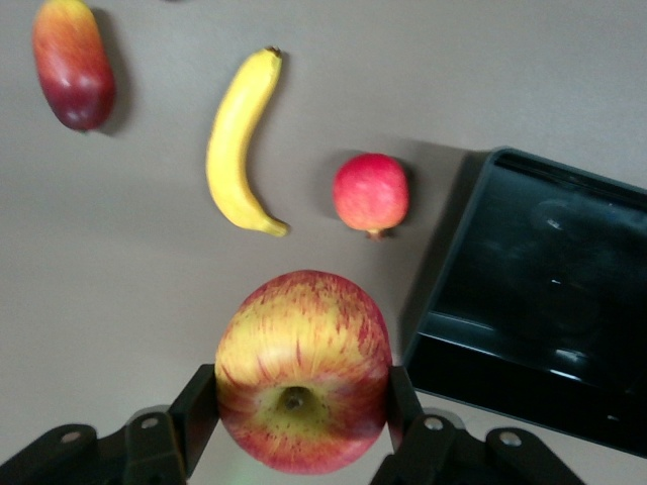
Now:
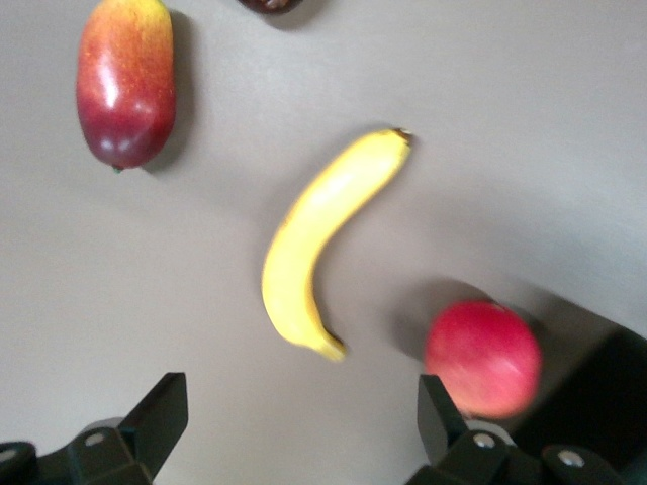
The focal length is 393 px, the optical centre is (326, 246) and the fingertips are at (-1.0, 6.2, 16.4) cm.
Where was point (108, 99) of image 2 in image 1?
[63, 78]
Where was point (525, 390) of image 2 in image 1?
[396, 197]
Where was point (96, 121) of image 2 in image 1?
[59, 97]
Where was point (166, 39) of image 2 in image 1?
[92, 27]
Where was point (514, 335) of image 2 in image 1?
[379, 163]
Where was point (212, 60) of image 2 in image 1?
[130, 36]
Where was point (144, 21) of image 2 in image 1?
[73, 16]
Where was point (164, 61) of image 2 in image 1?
[94, 41]
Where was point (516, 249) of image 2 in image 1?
[379, 114]
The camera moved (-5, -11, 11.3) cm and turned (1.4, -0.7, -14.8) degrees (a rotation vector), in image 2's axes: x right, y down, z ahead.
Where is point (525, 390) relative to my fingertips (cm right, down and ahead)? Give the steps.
In image 1: (396, 197)
Lens distortion: small
Without the rotation = (396, 197) rotated by (-1.4, 0.7, 14.8) degrees = (410, 227)
Parallax in y = 227 - 390 = -163 px
Pixels from centre = 227 - 246 = -19 px
Depth = (focal length * move down - pixels from centre * move ahead) / parallax = (393 * (-11) - (-19) * 11.3) / (-163) = (-4323 - (-214.7)) / (-163) = -4108.3 / (-163) = 25.2 cm
Right of the camera: about 12.9 cm
Down from the camera: about 9.3 cm
Offset = (right, down, depth) - fingertips = (12.9, 9.3, 25.2) - (-1.0, 6.2, 16.4) = (13.9, 3.1, 8.8) cm
Would closing now pinch that exact spot? no
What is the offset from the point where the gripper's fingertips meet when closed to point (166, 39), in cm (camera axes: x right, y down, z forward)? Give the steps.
In image 1: (92, 27)
Lens distortion: too large to triangulate
Depth: about 27.0 cm
Right of the camera: about -11.2 cm
Down from the camera: about -14.4 cm
Offset = (right, down, depth) - fingertips = (-11.2, -14.4, 27.0) - (-1.0, 6.2, 16.4) = (-10.2, -20.6, 10.6) cm
Would closing now pinch that exact spot? no
